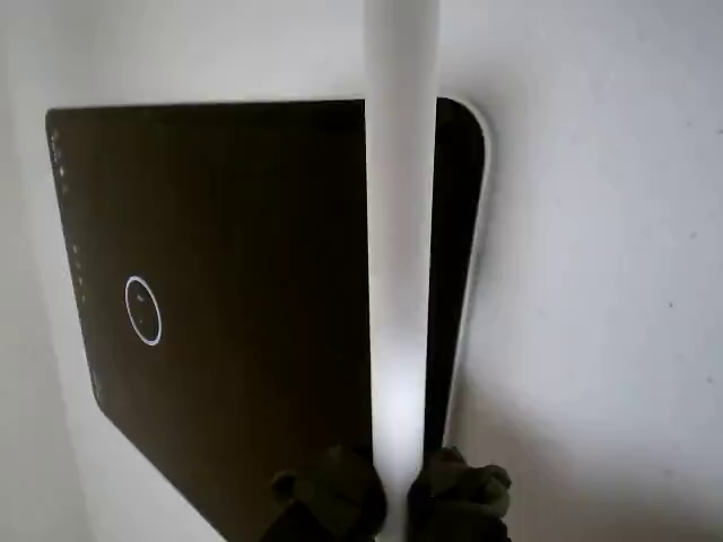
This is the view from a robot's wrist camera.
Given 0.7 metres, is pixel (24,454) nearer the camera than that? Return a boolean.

True

